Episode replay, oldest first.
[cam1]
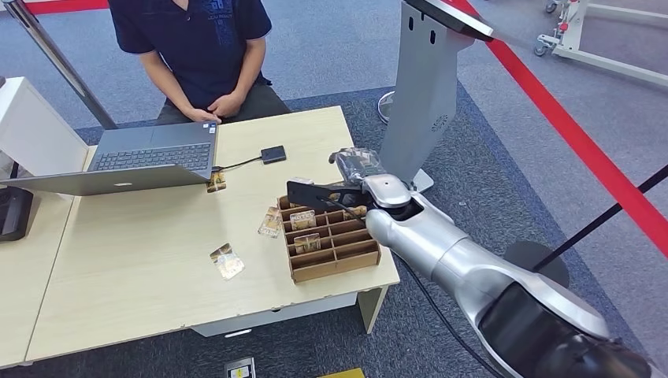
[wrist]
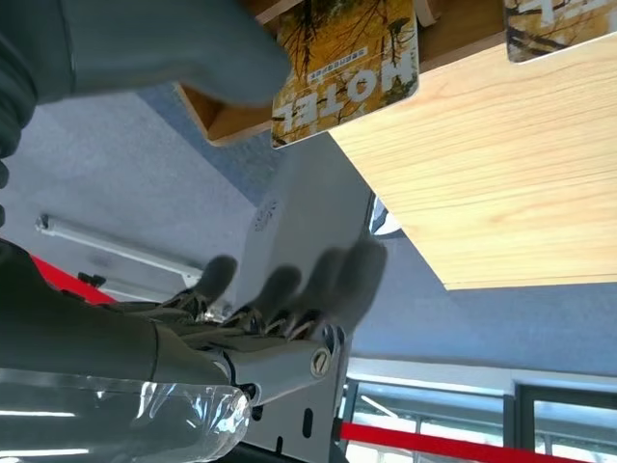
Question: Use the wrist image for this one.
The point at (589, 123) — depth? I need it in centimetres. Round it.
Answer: 26 centimeters

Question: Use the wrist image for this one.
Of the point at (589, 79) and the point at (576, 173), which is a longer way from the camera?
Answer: The point at (576, 173)

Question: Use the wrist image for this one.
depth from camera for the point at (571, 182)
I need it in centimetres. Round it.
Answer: 30 centimeters

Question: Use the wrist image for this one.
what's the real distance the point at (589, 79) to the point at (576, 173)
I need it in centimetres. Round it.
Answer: 8 centimeters

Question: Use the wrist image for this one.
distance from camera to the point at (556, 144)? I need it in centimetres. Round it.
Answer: 27 centimeters

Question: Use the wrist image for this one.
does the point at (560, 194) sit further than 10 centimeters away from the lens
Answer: Yes

